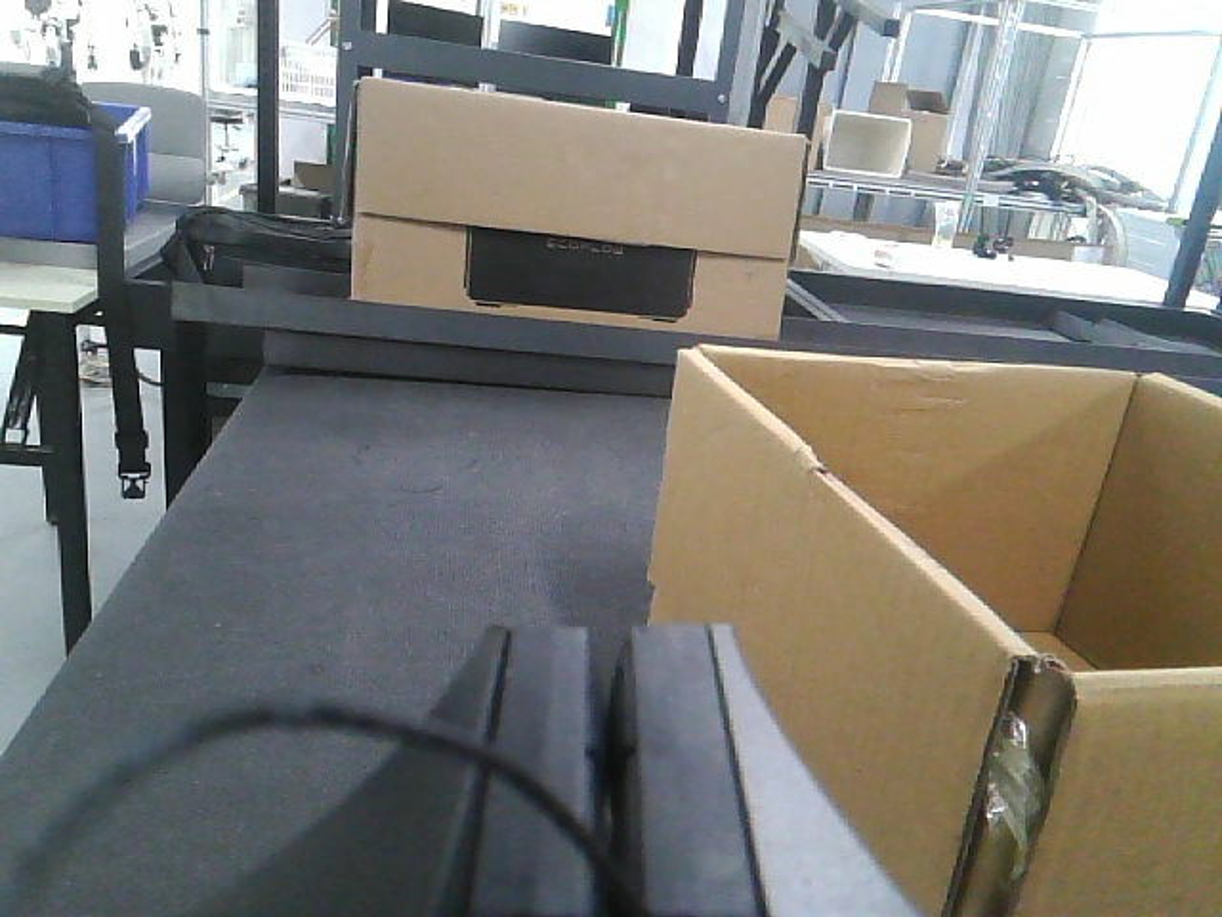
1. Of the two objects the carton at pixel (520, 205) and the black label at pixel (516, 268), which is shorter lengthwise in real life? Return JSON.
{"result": "black label"}
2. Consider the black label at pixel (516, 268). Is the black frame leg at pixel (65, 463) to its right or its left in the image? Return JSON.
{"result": "left"}
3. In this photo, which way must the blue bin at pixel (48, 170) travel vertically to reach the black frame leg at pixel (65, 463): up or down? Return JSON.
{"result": "down"}
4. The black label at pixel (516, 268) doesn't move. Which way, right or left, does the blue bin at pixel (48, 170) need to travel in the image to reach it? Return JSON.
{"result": "right"}
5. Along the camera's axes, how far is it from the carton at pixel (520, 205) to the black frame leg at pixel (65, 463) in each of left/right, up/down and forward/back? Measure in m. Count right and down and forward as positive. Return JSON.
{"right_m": -0.761, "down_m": 0.314, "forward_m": 0.456}
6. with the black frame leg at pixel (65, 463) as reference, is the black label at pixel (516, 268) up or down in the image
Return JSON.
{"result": "up"}
